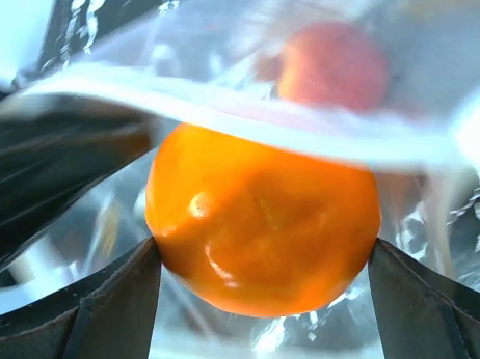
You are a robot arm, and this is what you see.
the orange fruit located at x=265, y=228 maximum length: 2.9 inches
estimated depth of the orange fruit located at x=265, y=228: 4.7 inches
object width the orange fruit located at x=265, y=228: 2.1 inches
